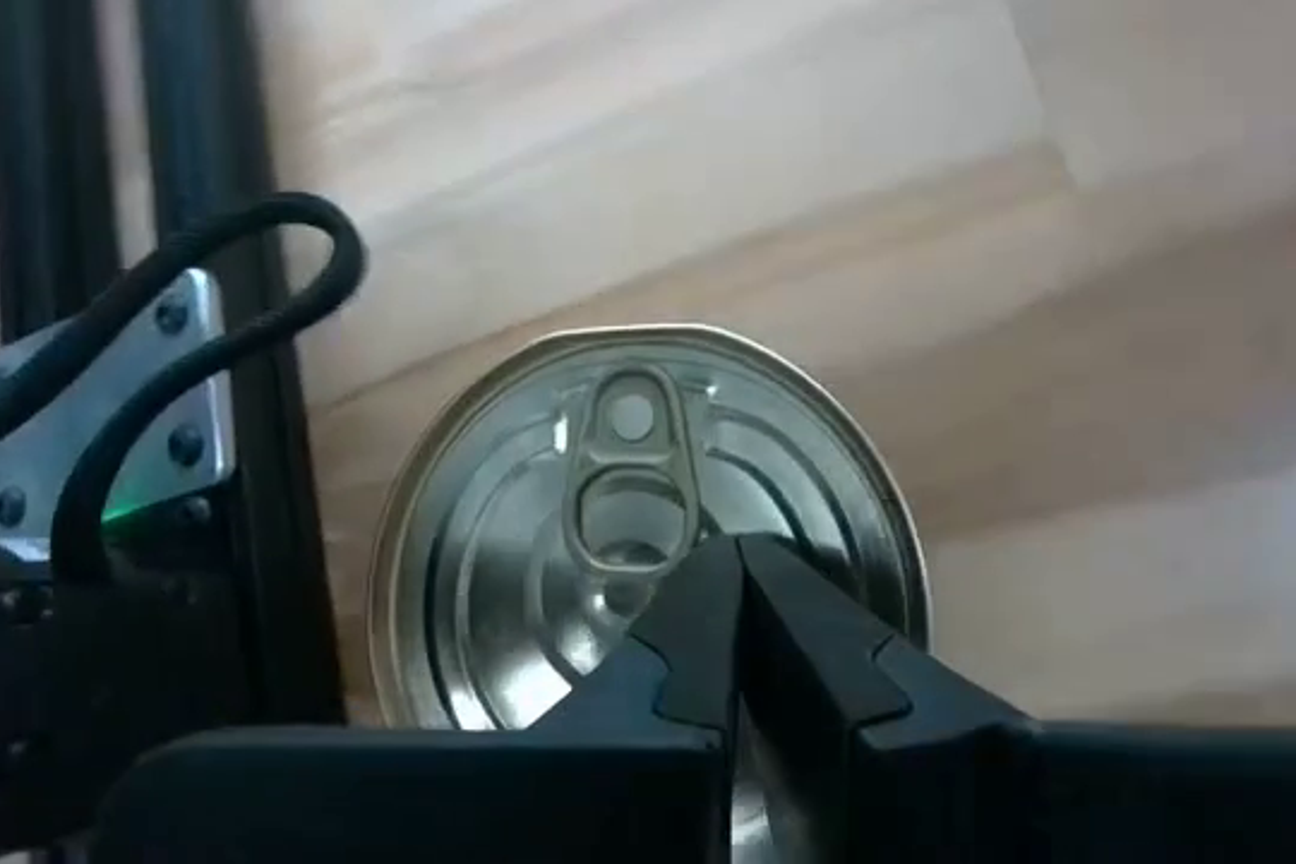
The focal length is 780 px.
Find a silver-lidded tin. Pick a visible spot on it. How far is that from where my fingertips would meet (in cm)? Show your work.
Where the fingertips would meet: pixel (744, 574), depth ≈ 11.0 cm
Silver-lidded tin: pixel (644, 440), depth ≈ 12.6 cm
Ahead = object depth - fingertip depth = 12.6 - 11.0 = 1.6 cm
Right of the fingertips ≈ -1.5 cm
Down from the fingertips ≈ -1.9 cm
Distance = sqrt(ahead^2 + right^2 + down^2) = sqrt(1.6^2 + (-1.5)^2 + (-1.9)^2) = 2.9 cm
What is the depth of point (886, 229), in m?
0.151
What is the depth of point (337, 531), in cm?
18.7
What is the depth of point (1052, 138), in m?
0.142
